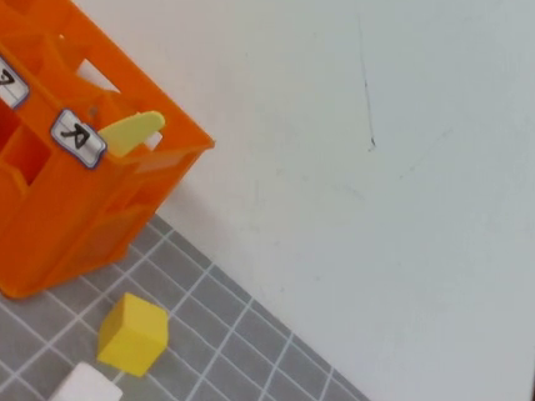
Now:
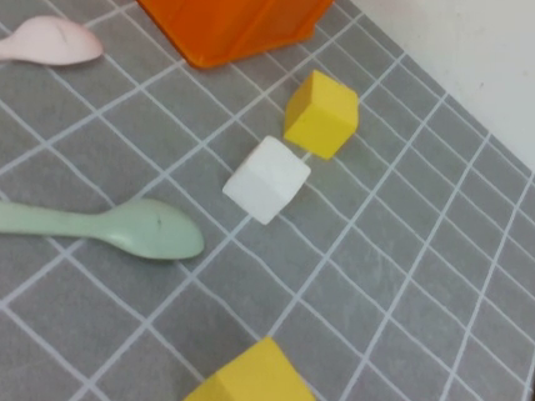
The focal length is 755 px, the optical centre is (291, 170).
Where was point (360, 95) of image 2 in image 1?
[172, 309]
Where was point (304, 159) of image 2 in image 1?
[116, 380]
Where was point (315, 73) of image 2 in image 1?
[127, 295]
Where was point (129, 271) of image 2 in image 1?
out of view
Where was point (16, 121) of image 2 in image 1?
out of view
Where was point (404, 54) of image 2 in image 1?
[212, 265]
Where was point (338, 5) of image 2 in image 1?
[150, 224]
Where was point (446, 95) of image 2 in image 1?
[252, 300]
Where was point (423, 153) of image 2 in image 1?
[232, 359]
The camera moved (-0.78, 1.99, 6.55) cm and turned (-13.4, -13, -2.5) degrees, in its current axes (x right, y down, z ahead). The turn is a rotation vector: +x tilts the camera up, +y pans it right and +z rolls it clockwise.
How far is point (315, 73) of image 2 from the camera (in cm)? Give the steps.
Match in image 1: (127, 295)
Lens distortion: small
With the camera's turn undone = (127, 295) rotated by (13.4, 13, 2.5) degrees = (301, 112)
Shift in y = 112 - 73 = 39 px
Pixels from centre = 112 - 170 = -58 px
Depth = (focal length * move down - pixels from centre * move ahead) / shift = (755 * 1.99 - (-58) * 6.55) / 39 = (1502.45 - (-379.9)) / 39 = 1882.35 / 39 = 48.3 cm
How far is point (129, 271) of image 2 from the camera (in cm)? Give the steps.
Match in image 1: out of view, so can't triangulate
Depth: about 35.6 cm
